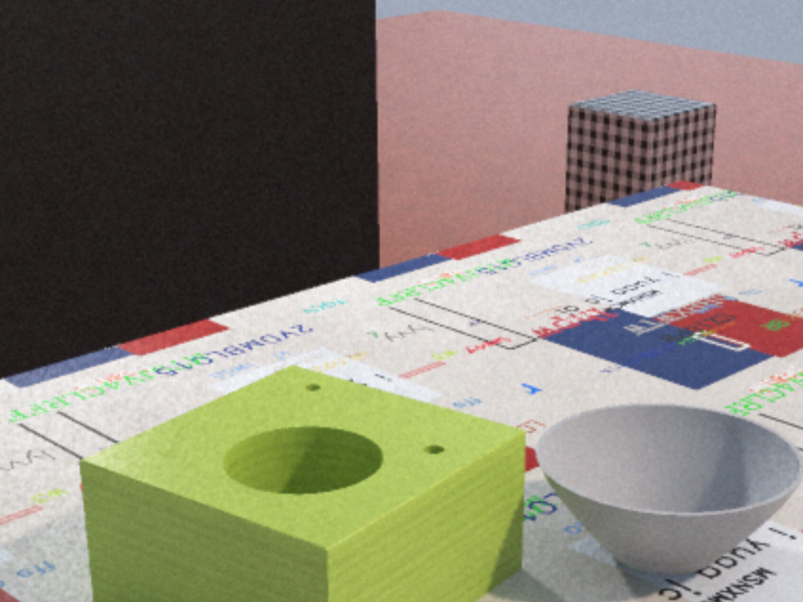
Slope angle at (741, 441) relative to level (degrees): 60°
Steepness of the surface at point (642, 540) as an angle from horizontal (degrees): 54°
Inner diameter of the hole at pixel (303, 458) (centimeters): 4.7 centimetres
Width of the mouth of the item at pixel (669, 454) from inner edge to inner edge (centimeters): 8.1 centimetres
